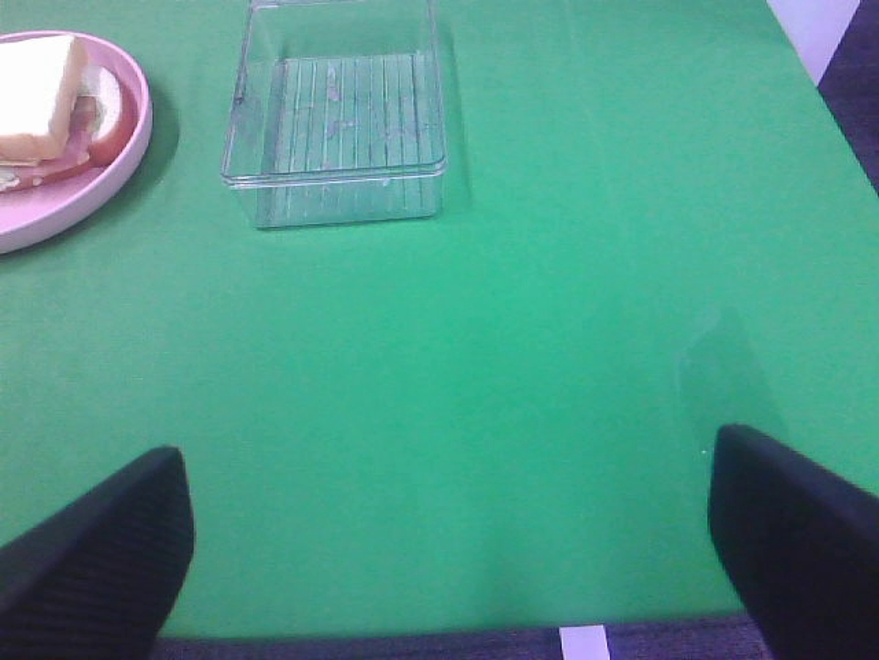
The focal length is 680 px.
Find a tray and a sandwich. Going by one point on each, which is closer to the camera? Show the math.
Tray: at (337, 184), depth ~ 40.8 cm
Sandwich: at (41, 103), depth ~ 45.5 cm
Comparison: 40.8 < 45.5
Closer to the camera: tray
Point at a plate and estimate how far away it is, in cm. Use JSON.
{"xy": [127, 153], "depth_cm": 44.0}
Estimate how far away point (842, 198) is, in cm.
44.1
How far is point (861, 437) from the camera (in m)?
0.350
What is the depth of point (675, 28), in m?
0.542
